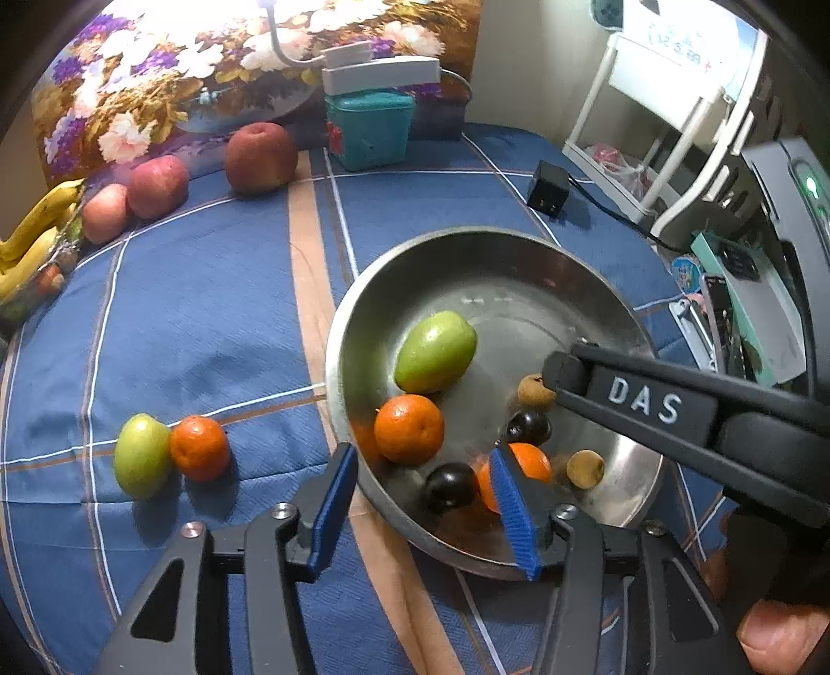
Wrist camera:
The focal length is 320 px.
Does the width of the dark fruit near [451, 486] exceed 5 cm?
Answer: no
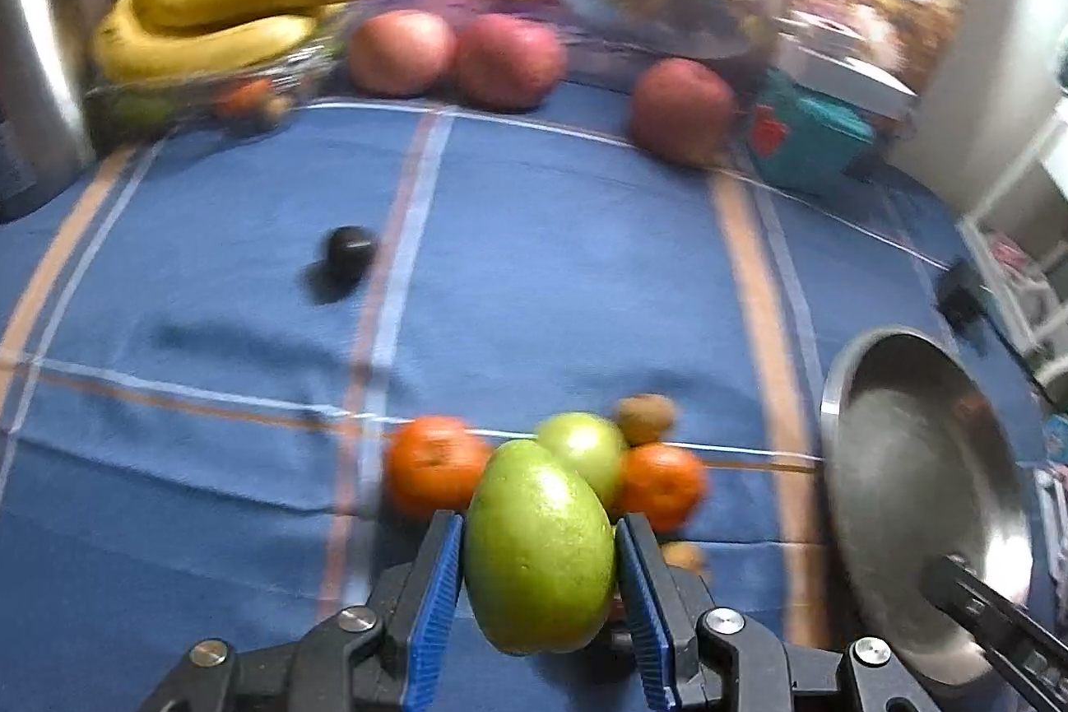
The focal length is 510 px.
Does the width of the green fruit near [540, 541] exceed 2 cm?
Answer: yes
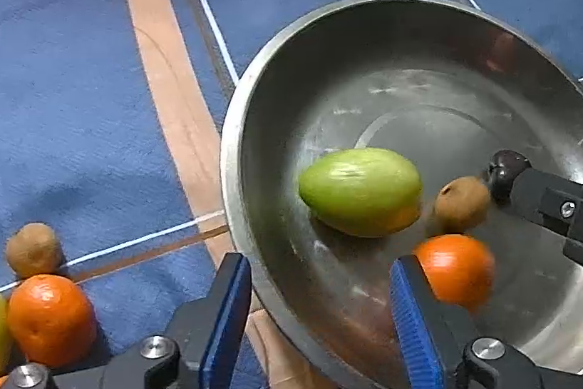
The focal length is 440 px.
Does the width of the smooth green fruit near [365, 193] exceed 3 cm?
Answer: yes
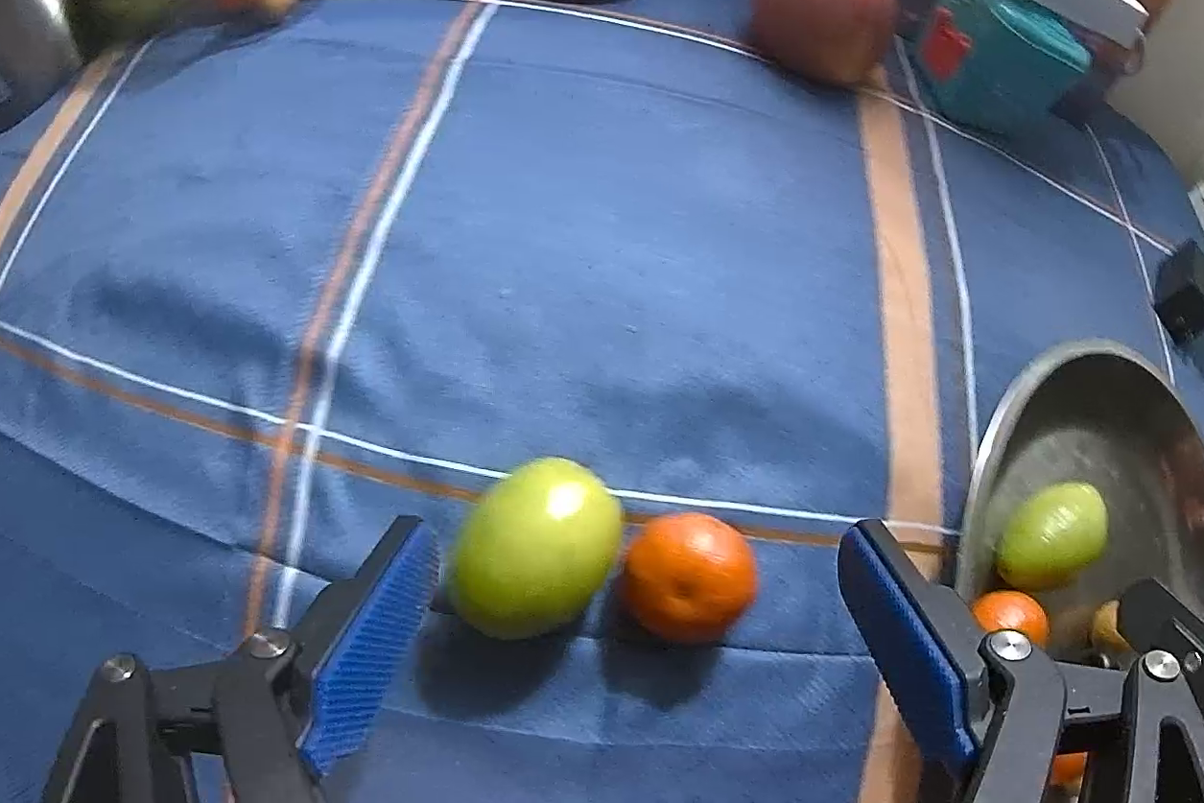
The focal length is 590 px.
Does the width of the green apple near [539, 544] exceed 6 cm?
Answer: no
